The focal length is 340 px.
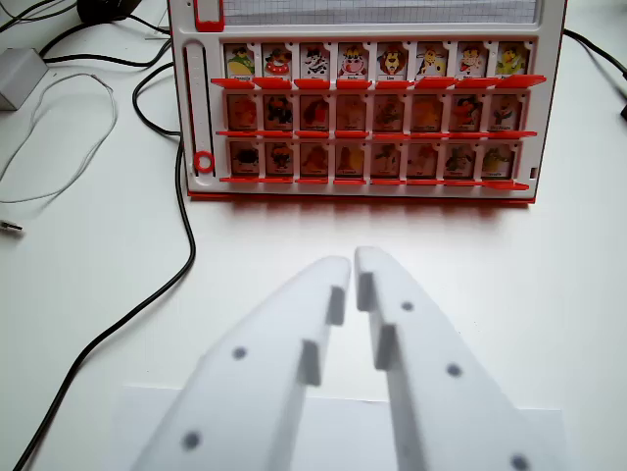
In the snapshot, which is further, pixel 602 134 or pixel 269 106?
pixel 602 134

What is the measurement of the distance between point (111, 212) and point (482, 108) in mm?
337

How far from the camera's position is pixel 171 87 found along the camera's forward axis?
40.5 cm

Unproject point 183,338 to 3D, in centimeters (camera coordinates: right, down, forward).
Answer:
(-9.9, 8.4, 25.3)

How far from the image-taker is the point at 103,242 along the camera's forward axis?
29.9 centimetres

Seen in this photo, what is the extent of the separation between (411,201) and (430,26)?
5.44 inches

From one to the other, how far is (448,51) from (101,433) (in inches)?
14.49

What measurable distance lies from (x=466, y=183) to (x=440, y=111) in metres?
0.06

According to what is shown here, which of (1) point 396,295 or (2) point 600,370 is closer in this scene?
(1) point 396,295

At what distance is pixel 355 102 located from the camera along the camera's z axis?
0.28 metres

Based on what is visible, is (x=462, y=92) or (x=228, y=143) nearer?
(x=462, y=92)

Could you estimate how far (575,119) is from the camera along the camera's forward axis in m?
0.34

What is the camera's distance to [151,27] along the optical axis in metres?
0.47

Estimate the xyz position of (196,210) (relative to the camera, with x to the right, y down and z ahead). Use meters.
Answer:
(-0.111, -0.014, 0.313)

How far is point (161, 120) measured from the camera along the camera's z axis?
1.237 ft

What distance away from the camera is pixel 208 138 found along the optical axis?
29.7cm

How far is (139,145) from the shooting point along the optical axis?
1.177 feet
